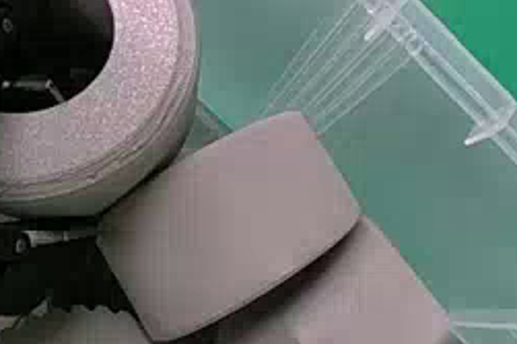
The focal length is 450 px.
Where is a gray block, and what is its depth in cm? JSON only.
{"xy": [237, 217], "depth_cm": 14.5}
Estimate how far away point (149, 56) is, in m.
0.126
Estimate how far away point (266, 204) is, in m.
0.147
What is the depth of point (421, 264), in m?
0.228
